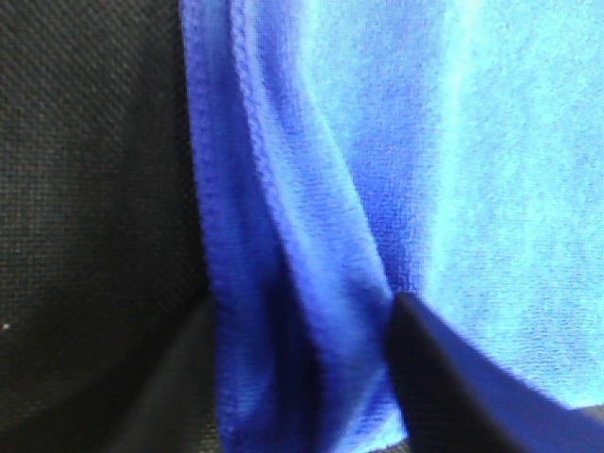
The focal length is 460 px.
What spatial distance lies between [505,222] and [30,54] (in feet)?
0.414

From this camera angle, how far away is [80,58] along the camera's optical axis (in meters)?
0.101

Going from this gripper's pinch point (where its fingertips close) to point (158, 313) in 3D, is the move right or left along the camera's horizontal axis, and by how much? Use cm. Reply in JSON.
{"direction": "left", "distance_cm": 3.4}

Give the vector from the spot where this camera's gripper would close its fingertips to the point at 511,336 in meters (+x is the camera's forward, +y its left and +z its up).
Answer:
(0.012, -0.060, -0.005)

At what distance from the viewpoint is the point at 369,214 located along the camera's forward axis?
0.381ft

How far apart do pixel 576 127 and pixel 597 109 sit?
0.40 inches

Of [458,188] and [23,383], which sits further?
[458,188]

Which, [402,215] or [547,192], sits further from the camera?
[547,192]

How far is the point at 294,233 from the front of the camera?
0.348 ft

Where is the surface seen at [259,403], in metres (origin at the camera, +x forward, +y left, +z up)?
(0.109, 0.010, -0.046)

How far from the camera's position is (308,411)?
112 millimetres

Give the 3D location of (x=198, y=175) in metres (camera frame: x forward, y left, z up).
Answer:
(0.107, 0.023, 0.007)

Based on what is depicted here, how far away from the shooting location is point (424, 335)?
0.308 feet

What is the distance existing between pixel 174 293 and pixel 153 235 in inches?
0.60

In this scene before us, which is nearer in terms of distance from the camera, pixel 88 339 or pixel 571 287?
pixel 88 339

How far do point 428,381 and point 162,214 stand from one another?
0.225 feet

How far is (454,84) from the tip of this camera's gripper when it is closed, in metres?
0.076

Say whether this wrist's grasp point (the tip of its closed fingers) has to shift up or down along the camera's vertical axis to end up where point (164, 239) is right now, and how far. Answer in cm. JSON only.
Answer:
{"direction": "up", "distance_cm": 2.4}

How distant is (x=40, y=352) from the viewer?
10.3cm

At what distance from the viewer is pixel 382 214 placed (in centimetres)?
11.7

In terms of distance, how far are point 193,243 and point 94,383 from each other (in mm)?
42

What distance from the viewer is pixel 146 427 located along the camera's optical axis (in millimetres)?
69

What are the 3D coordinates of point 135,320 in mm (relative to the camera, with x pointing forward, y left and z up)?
(111, 39, -27)

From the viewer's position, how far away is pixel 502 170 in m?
0.133

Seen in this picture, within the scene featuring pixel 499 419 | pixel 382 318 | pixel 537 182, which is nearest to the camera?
pixel 499 419

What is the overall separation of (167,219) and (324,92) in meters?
0.048

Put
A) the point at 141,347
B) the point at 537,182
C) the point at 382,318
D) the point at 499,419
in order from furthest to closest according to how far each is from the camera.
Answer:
the point at 537,182 > the point at 382,318 > the point at 141,347 > the point at 499,419
